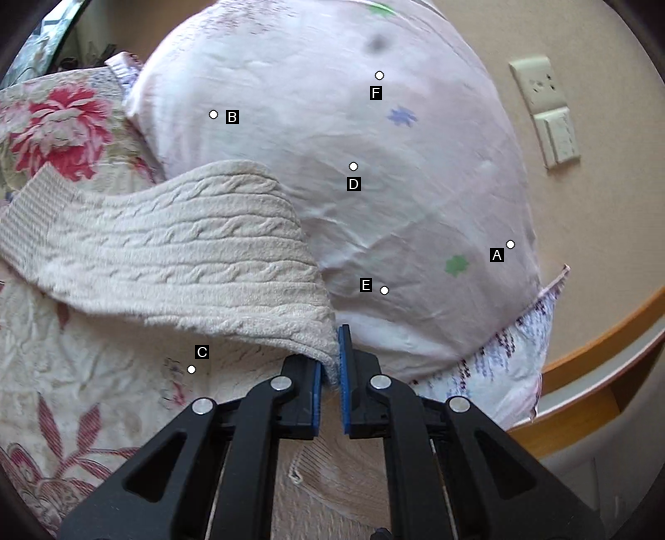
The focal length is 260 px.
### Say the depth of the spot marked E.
It's about 225 mm away.

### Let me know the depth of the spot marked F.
Close to 146 mm.

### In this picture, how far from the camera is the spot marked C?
Approximately 163 mm.

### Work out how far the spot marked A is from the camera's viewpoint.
214 mm, roughly.

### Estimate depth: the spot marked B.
The spot marked B sits about 147 mm away.

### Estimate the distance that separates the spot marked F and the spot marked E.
Roughly 181 mm.

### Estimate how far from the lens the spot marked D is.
The depth is 168 mm.

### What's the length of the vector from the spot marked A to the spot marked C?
312 mm

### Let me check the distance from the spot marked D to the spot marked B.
It comes to 112 mm.

